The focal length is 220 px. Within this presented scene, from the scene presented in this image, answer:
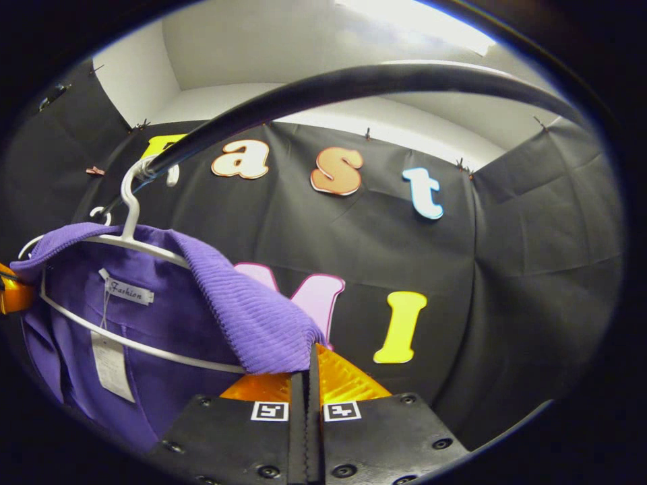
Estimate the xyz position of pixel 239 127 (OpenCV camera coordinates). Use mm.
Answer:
(-41, -67, 90)

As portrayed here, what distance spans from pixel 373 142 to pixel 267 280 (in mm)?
819

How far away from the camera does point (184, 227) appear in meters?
0.623

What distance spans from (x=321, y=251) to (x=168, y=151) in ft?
1.944

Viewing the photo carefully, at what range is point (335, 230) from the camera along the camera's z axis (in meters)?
0.719

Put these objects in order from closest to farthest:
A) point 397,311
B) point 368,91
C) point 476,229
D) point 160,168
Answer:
point 368,91
point 160,168
point 397,311
point 476,229

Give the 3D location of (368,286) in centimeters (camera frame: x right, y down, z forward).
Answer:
(14.6, 16.0, 67.3)

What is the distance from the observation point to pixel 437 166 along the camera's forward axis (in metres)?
0.929

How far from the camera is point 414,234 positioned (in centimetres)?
76.6

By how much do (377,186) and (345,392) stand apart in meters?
0.823

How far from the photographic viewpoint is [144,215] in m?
0.602

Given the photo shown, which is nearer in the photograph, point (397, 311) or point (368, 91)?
point (368, 91)

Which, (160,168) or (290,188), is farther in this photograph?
(290,188)

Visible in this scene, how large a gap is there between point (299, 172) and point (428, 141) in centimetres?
117.3

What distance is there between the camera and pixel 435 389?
23.00 inches

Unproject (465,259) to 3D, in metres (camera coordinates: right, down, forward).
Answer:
(0.605, 0.074, 0.776)

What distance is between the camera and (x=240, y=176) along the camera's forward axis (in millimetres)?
721

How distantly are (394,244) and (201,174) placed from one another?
30.67 inches

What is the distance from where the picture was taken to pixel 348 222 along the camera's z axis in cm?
73.5

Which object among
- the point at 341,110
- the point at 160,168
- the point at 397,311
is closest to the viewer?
the point at 160,168

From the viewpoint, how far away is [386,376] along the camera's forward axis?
0.583m

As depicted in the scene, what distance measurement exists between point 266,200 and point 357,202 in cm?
32.3
